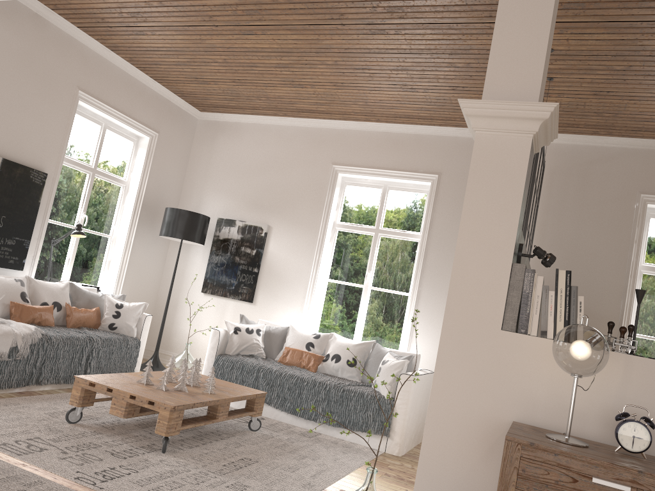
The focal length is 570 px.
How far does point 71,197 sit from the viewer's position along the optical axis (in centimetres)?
577

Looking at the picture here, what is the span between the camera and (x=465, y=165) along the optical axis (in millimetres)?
5808

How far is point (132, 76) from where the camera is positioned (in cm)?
601

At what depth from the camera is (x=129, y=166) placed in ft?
21.1

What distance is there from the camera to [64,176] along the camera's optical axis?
5653mm

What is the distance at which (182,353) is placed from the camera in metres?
5.86

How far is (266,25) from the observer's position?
175 inches

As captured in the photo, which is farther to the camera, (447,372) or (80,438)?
(80,438)

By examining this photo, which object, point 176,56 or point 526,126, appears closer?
point 526,126

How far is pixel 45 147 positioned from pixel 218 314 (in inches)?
101

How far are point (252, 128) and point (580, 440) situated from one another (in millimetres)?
5625

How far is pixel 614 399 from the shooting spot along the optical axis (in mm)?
2055

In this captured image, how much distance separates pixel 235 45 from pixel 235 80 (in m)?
0.86

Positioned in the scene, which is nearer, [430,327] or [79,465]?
[79,465]

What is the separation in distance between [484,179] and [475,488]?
1223 mm

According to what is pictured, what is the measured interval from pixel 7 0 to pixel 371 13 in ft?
9.93

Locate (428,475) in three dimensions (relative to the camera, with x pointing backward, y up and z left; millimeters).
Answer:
(-2241, -909, -398)

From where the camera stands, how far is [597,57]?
13.0ft

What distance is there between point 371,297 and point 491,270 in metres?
3.89

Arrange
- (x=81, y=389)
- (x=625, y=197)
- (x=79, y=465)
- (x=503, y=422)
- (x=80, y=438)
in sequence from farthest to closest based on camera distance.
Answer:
(x=625, y=197)
(x=81, y=389)
(x=80, y=438)
(x=79, y=465)
(x=503, y=422)

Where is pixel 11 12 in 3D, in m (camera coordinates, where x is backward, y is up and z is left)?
(-4.69, 1.93, 2.61)

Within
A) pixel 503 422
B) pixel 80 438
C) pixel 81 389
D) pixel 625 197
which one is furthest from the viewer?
pixel 625 197

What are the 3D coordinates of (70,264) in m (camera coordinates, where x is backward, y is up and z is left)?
(-5.84, -0.20, 2.64)
